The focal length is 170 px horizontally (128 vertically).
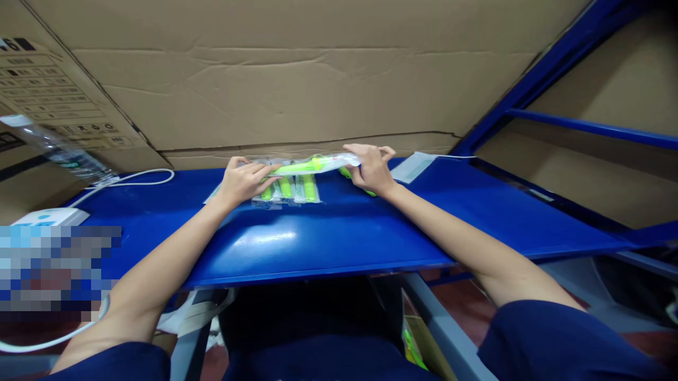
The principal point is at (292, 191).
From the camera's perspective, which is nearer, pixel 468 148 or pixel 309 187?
pixel 309 187

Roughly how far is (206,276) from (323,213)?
0.25m

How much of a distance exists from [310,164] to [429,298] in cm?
47.7

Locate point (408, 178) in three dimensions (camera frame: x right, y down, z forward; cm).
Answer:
(30.7, -4.6, 44.4)

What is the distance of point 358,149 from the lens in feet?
0.94

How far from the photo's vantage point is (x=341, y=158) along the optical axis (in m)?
0.29

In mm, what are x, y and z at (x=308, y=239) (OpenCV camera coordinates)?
(31, 116, 304)

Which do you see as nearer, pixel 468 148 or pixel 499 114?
pixel 499 114

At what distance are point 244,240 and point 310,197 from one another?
17.5cm

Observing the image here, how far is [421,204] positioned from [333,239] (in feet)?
0.57

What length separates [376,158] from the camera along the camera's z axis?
11.41 inches

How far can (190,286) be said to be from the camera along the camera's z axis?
9.89 inches

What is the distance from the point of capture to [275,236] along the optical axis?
31.3 centimetres

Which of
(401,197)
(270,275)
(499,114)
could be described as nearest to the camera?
(270,275)

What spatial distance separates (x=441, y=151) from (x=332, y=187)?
441 mm

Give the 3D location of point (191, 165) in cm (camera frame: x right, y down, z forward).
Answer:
(-31.5, -10.8, 52.8)

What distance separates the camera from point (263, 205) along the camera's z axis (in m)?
0.37

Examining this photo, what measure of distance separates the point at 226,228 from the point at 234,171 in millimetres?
154

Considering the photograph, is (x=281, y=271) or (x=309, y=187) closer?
(x=281, y=271)

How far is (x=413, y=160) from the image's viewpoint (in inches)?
20.03

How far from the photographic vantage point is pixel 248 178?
11.15 inches

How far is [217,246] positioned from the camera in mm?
303

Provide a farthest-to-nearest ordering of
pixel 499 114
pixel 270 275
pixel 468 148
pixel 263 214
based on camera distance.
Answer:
1. pixel 468 148
2. pixel 499 114
3. pixel 263 214
4. pixel 270 275
